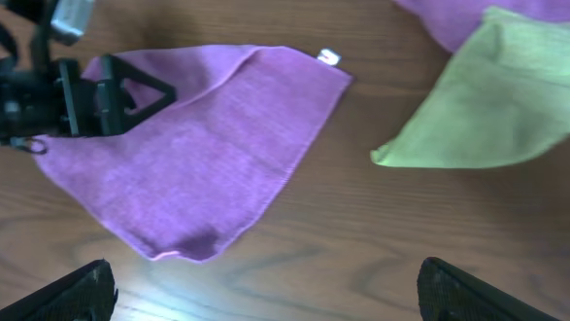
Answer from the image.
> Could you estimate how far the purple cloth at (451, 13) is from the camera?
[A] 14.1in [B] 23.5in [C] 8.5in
A
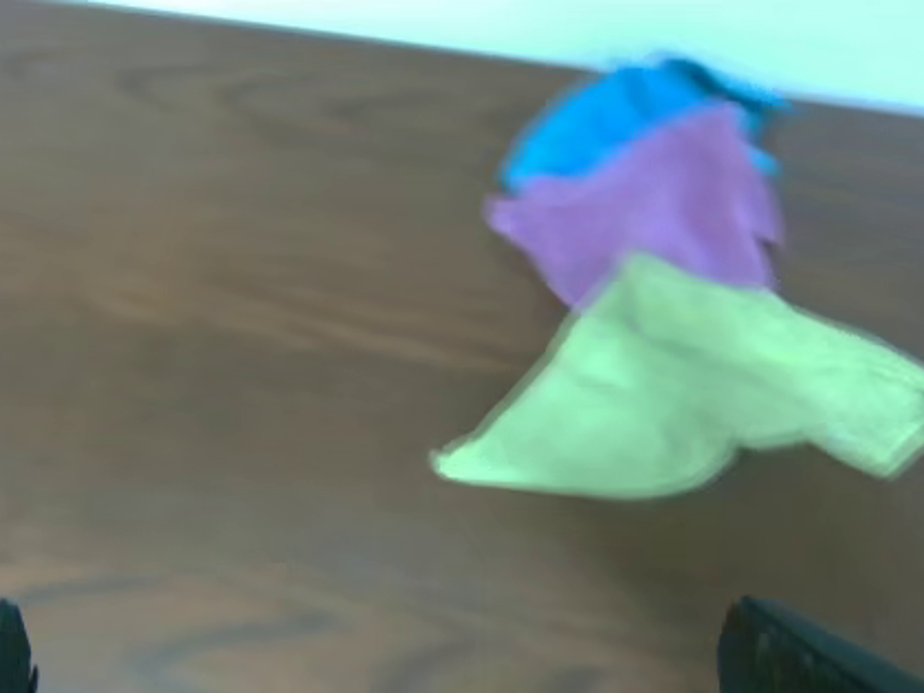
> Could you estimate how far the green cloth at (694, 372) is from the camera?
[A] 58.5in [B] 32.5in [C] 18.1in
C
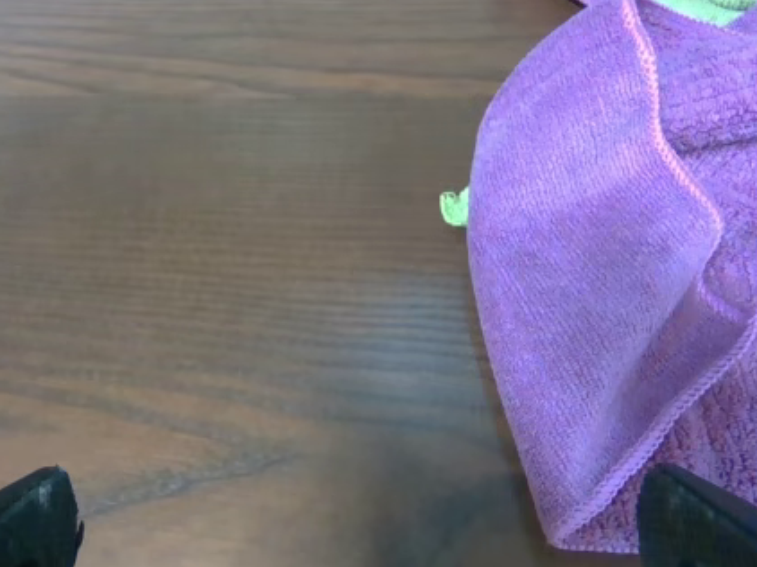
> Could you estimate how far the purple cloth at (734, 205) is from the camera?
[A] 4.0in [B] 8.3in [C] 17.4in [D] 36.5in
B
